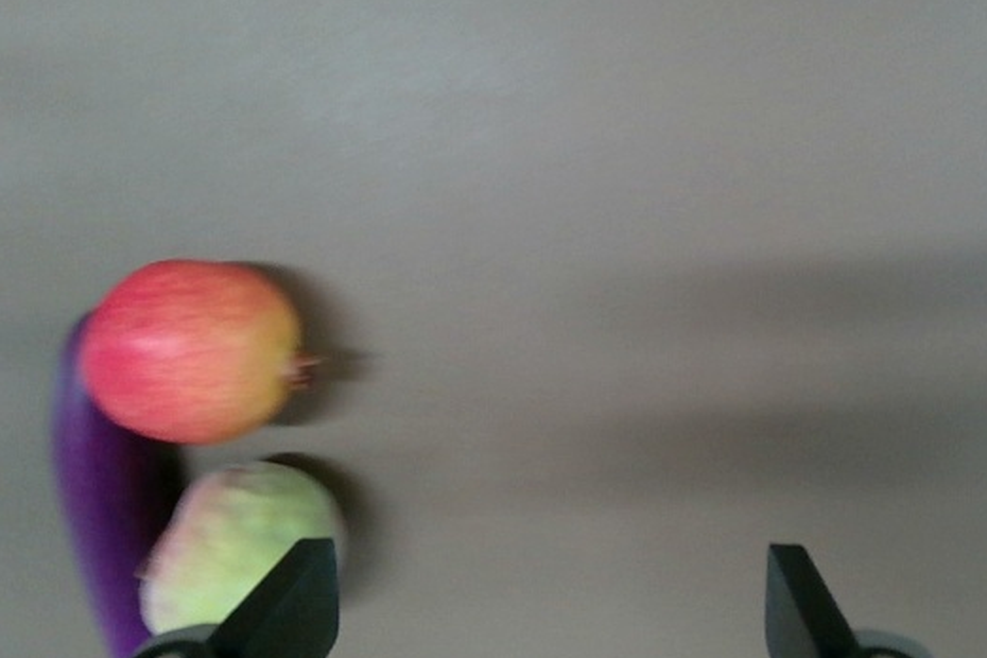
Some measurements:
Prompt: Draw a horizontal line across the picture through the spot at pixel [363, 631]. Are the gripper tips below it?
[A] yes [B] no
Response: B

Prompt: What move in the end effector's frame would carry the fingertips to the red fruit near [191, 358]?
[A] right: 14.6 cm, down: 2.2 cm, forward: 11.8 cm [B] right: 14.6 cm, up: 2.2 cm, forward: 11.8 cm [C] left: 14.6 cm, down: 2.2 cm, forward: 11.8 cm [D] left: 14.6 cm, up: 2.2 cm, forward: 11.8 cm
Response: D

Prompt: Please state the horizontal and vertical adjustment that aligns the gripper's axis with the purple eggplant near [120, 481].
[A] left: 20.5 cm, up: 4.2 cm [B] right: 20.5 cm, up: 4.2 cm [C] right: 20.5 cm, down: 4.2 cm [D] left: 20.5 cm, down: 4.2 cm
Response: D

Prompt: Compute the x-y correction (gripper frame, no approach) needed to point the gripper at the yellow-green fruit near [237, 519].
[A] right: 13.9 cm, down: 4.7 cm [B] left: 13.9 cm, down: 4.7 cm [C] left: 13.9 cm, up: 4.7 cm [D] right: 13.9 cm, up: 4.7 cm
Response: B

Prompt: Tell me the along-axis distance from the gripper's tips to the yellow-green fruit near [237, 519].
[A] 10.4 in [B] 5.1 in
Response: B

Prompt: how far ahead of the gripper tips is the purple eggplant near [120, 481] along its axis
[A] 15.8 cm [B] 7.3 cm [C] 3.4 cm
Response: A

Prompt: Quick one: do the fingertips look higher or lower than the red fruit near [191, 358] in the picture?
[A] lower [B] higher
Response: A

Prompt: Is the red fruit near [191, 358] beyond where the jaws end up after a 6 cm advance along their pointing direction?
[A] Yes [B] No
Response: A

